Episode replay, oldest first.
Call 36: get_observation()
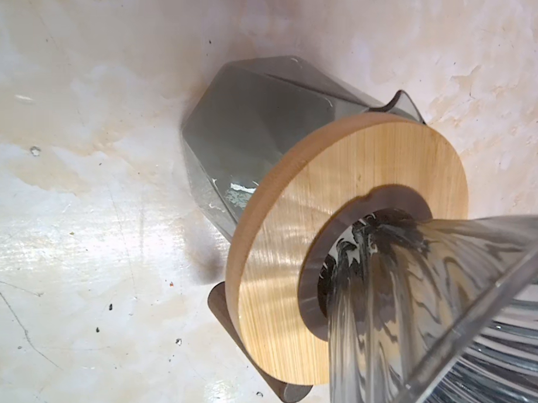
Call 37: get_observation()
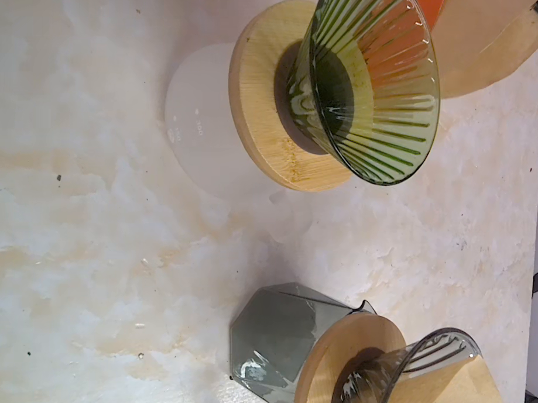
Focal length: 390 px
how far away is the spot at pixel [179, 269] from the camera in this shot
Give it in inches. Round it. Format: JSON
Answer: {"estimate_in": 11}
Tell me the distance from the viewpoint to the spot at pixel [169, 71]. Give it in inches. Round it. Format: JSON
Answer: {"estimate_in": 11}
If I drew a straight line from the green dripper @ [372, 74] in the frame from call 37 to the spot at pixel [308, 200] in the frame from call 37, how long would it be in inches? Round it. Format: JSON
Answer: {"estimate_in": 6}
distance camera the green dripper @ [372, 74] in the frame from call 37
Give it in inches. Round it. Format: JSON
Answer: {"estimate_in": 9}
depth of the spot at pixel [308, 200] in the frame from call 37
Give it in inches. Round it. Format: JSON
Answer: {"estimate_in": 14}
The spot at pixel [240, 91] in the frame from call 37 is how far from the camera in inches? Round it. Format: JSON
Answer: {"estimate_in": 8}
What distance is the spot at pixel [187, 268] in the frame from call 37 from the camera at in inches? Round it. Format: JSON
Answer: {"estimate_in": 12}
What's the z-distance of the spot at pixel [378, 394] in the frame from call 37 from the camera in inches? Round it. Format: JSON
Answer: {"estimate_in": 7}
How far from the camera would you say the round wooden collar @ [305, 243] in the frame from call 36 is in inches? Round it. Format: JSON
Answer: {"estimate_in": 5}
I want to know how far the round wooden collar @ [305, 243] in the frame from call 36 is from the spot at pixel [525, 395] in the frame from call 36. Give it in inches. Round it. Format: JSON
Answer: {"estimate_in": 4}
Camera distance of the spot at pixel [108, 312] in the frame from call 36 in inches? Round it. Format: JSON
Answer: {"estimate_in": 9}
